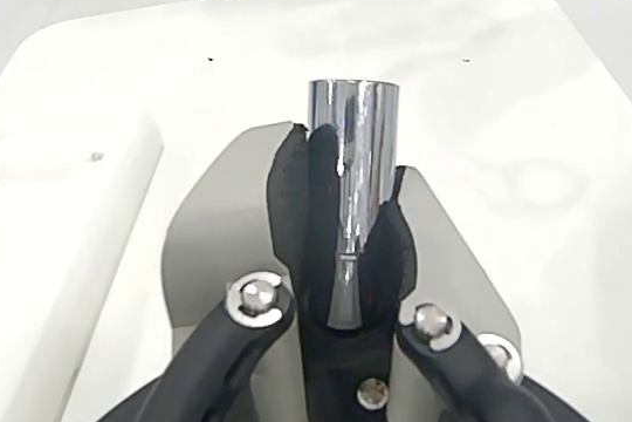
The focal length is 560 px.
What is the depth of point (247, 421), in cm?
8.2
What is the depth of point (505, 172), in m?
0.408
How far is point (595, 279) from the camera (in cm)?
33.5
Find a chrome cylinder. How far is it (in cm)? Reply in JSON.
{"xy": [357, 107], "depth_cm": 11.4}
